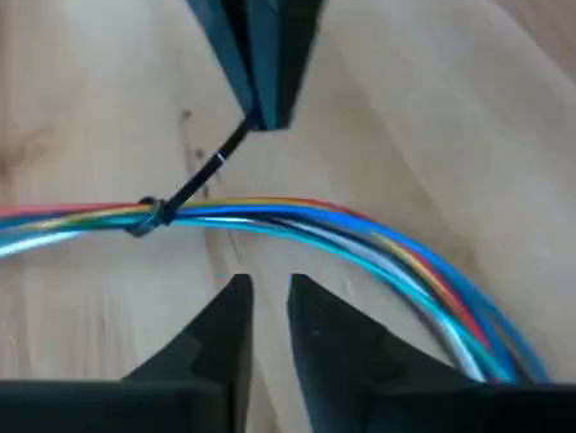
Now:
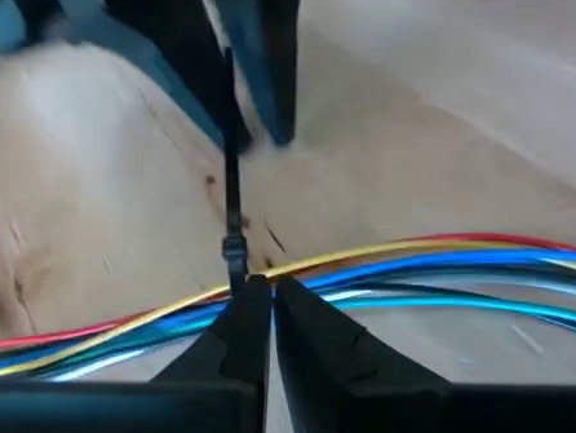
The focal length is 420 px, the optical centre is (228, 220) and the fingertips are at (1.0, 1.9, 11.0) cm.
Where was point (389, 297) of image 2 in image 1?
[276, 230]
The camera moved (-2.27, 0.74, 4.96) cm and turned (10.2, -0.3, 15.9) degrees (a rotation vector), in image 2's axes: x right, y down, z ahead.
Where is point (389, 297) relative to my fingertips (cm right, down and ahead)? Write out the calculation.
Match in image 1: (276, 230)
Lens distortion: small
With the camera's turn undone = (276, 230) rotated by (-10.2, 0.3, -15.9) degrees = (290, 291)
Parallax in x = 290 - 389 = -99 px
Pixels from centre = 290 - 228 = 62 px
Depth = (focal length * move right - pixels from centre * move ahead) / parallax = (420 * (-2.27) - 62 * 4.96) / (-99) = (-953.4 - 307.52) / (-99) = -1260.92 / (-99) = 12.7 cm
Right of the camera = (x - centre x) * depth / focal length = (389 - 228) * 12.7 / 420 = 4.9 cm
Down from the camera = (y - centre y) * depth / focal length = (297 - 220) * 12.7 / 420 = 2.3 cm
Offset = (right, down, depth) - fingertips = (4.9, 2.3, 12.7) - (1.0, 1.9, 11.0) = (3.9, 0.4, 1.7) cm
Between the fingers? maybe
